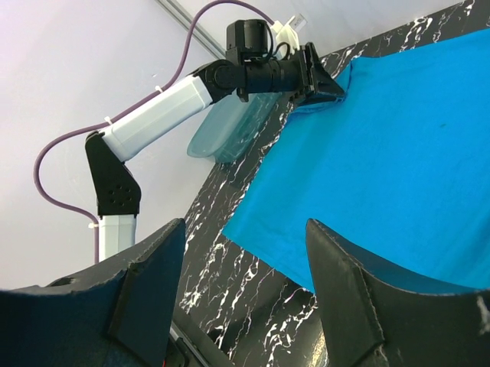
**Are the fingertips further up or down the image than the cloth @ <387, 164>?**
down

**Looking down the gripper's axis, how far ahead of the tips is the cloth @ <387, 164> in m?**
about 0.228 m

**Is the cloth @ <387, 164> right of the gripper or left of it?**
right

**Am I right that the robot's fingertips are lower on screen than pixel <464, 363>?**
no

